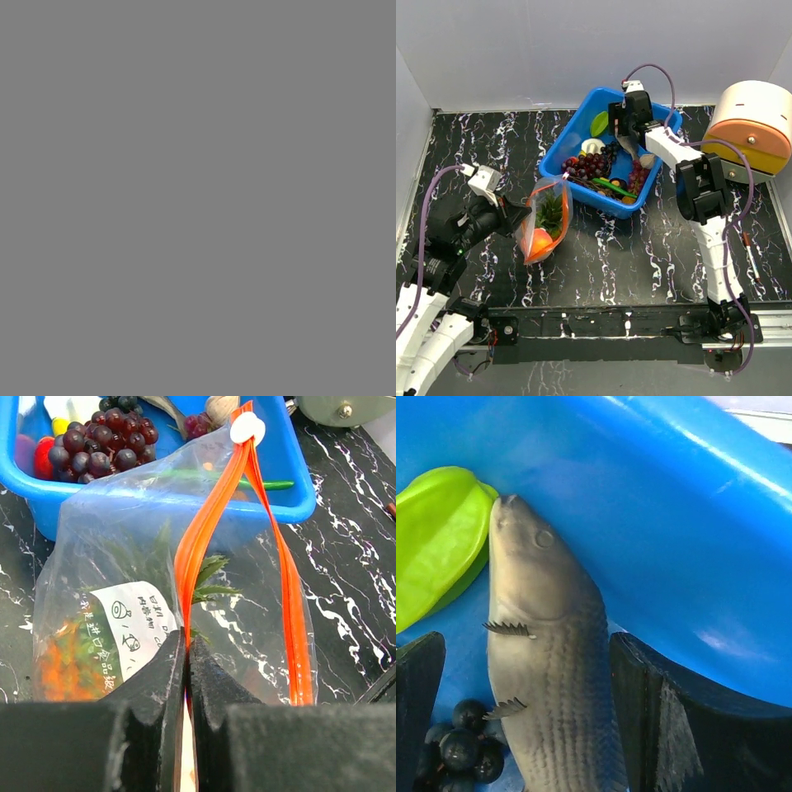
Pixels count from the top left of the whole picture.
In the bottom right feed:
### In which direction and by how much should the end effector translate sideways to align with the green star fruit at [413, 549] (millimetres)? No need to be exact.
It comes to 50 millimetres to the left.

### my fingertips and the grey toy fish at [550, 635]: how far apart (millimetres)? No need to be exact.
It measures 11 millimetres.

### Sideways adjustment for the blue bin at [731, 544] (millimetres)? No need to be exact.
I'd say 56 millimetres to the right.

### Give the along-axis distance from the fingertip plane to the green star fruit at [413, 549]. Give it in millimetres. No need to be exact.
About 39 millimetres, forward only.

